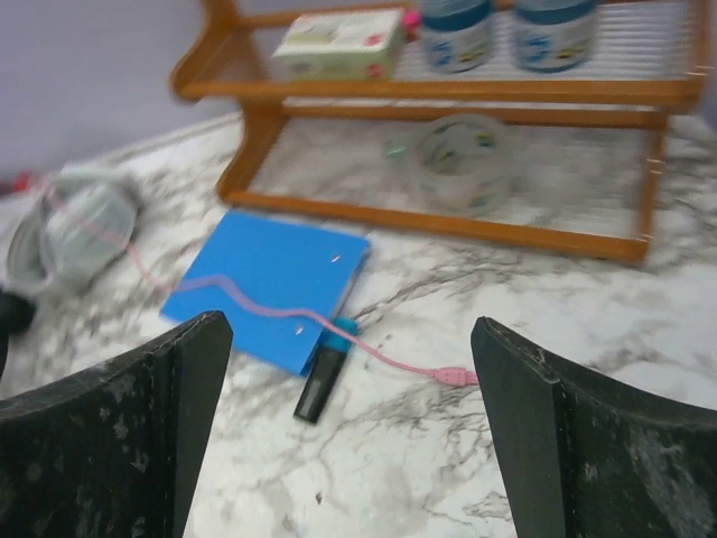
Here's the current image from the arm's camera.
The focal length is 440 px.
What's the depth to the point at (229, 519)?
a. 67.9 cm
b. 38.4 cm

b

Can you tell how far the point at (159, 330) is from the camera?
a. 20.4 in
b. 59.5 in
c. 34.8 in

a

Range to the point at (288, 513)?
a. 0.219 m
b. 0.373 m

b

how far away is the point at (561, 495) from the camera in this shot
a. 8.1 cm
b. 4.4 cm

a

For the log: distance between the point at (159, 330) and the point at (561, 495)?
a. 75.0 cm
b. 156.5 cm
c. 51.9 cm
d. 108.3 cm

c

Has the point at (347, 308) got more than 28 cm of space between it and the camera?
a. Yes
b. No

a

